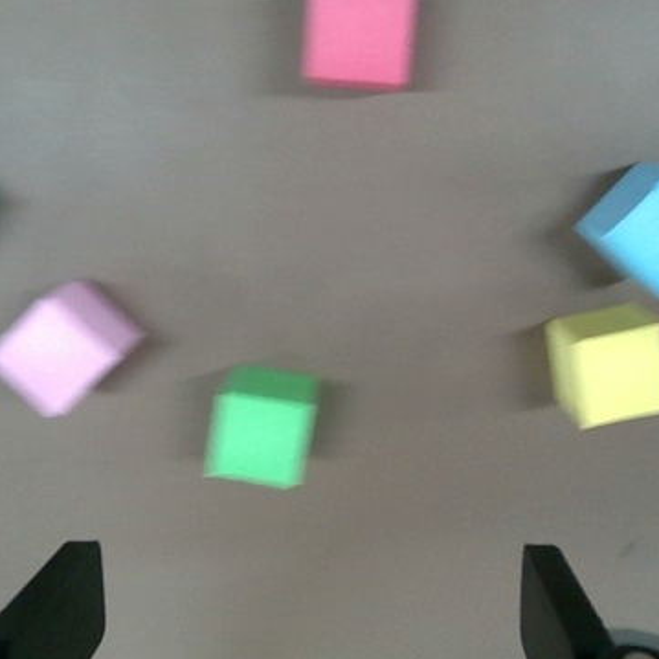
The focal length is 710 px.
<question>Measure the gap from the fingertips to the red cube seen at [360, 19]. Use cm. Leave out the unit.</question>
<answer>34.8</answer>
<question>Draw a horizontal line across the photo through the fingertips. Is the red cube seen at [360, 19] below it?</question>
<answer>no</answer>
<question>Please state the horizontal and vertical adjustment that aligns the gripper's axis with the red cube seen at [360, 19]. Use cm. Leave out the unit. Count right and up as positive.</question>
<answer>(1.2, 21.4)</answer>
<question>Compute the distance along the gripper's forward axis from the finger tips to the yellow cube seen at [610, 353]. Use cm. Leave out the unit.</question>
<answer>31.3</answer>
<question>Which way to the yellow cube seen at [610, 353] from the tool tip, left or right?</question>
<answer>right</answer>
